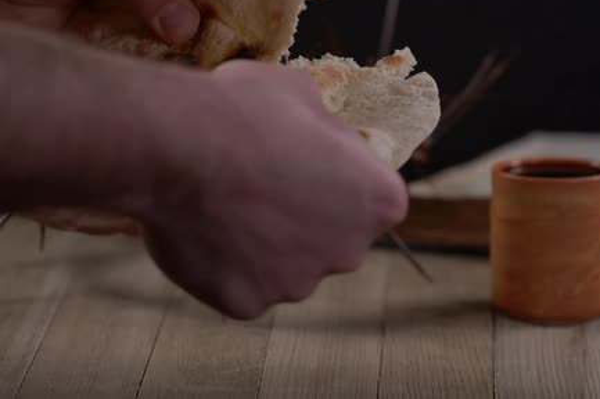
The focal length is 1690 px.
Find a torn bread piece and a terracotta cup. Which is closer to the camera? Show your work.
Torn bread piece: at (345, 99), depth: about 78.1 cm
Terracotta cup: at (553, 238), depth: about 97.3 cm
Compare the depths: 78.1 < 97.3
Closer: torn bread piece
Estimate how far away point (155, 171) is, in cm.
64.6
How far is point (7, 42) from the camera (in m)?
0.630
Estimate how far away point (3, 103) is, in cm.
62.4
